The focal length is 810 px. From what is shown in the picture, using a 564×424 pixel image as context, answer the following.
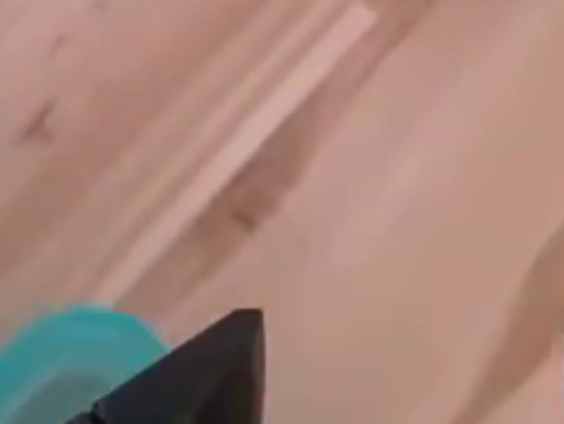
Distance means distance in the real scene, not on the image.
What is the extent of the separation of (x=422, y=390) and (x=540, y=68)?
12.3 cm

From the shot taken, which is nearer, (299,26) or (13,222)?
(13,222)

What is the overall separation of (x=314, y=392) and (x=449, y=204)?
0.255 ft

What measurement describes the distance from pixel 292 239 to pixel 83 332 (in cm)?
6.8

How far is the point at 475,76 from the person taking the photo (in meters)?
0.282

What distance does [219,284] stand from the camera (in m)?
0.252

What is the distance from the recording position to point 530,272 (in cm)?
27.6

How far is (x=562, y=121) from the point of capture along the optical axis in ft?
0.942

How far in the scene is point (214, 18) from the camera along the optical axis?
0.869ft

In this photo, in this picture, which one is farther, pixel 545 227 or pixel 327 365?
pixel 545 227

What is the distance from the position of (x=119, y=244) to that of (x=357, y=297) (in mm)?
76

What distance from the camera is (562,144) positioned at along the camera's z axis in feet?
0.938

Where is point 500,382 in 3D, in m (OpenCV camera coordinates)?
(0.074, 0.057, 0.268)

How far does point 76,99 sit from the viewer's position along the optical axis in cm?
25.2

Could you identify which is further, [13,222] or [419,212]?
[419,212]

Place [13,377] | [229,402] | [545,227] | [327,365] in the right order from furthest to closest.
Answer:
[545,227]
[327,365]
[13,377]
[229,402]

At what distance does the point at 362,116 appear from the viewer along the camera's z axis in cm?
27.1

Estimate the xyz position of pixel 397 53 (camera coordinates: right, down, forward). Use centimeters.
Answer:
(4.0, -5.4, 27.7)

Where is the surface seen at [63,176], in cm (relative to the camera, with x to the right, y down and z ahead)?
(-6.4, -1.0, 24.7)

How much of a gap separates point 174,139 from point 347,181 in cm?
5.7

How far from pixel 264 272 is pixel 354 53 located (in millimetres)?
80

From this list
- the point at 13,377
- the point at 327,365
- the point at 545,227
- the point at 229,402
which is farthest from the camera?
the point at 545,227

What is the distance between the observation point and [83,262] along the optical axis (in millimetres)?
245
